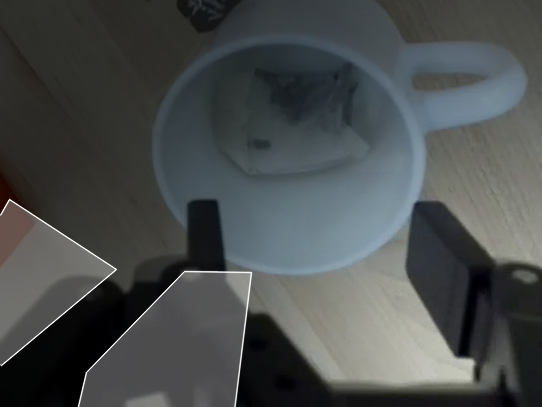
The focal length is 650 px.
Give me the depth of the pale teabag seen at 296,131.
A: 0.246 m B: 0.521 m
A
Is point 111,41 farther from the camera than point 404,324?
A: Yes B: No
B
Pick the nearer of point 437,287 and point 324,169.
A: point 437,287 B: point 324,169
A
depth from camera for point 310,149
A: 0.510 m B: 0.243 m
B
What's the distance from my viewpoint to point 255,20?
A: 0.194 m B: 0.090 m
A
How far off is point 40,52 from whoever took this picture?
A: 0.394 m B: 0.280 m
B
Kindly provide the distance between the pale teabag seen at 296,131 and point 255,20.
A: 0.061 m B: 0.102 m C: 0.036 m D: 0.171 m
A
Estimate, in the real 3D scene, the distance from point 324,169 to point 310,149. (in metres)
0.009 m
